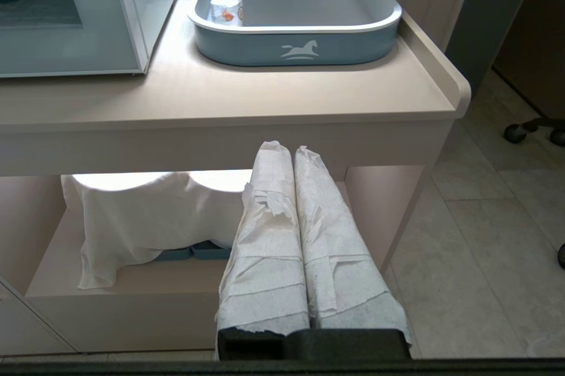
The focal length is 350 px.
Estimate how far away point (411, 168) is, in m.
0.574
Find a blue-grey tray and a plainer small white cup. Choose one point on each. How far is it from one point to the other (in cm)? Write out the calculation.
Blue-grey tray: pixel (295, 45), depth ≈ 51.2 cm
Plainer small white cup: pixel (226, 8), depth ≈ 54.6 cm
Difference across the image ≈ 12.6 cm
Depth difference = 54.6 - 51.2 = 3.4 cm
Distance = √(difference across the image² + depth difference²) = √(12.6² + 3.4²) = 13.1 cm
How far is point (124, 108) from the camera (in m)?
0.463
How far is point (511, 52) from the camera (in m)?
1.964
